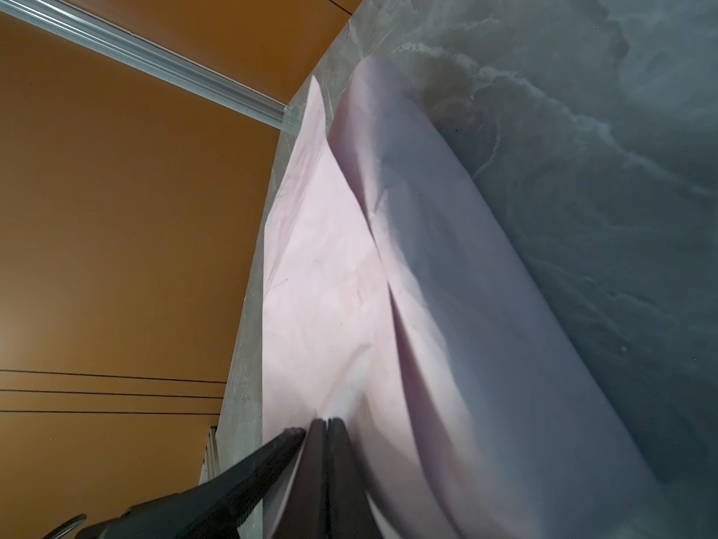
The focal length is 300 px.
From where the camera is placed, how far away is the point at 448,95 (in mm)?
205

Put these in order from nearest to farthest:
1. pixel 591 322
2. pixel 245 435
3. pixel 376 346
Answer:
pixel 376 346 < pixel 591 322 < pixel 245 435

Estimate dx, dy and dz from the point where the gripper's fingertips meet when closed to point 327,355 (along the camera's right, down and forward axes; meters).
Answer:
(-0.002, -0.016, 0.026)

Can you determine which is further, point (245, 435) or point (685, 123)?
point (245, 435)

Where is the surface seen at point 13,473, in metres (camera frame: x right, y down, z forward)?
(-0.663, 0.368, 0.522)

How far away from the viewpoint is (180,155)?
611 mm

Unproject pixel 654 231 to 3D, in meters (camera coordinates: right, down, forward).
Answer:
(0.094, -0.012, 0.108)

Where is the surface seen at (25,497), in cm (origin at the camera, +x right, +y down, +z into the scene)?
(-65.2, 41.8, 53.4)

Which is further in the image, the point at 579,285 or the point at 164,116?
the point at 164,116

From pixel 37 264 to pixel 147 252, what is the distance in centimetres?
18.3

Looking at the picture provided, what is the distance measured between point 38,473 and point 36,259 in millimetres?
396

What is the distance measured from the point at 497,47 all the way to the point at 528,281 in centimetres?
13.2

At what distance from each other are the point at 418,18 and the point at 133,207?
2.010 ft

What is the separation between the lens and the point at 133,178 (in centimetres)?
57.2

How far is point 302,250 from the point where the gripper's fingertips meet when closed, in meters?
0.07

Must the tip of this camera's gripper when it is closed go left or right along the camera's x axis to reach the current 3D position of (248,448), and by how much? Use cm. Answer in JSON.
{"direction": "left", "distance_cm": 14.9}

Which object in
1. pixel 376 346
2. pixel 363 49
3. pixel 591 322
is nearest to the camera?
pixel 376 346

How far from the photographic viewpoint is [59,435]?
552 millimetres

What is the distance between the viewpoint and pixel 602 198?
12.2 cm

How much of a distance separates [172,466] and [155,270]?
0.42 meters

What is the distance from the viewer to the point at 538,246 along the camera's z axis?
13.8 centimetres

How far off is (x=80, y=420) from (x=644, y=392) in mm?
842

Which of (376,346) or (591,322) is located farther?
(591,322)

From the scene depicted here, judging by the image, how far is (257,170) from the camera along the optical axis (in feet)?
2.26

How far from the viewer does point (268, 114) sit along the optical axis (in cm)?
68.5

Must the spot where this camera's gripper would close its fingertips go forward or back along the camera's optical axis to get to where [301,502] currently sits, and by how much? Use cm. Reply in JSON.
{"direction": "back", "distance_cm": 3.2}

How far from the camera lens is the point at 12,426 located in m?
0.52
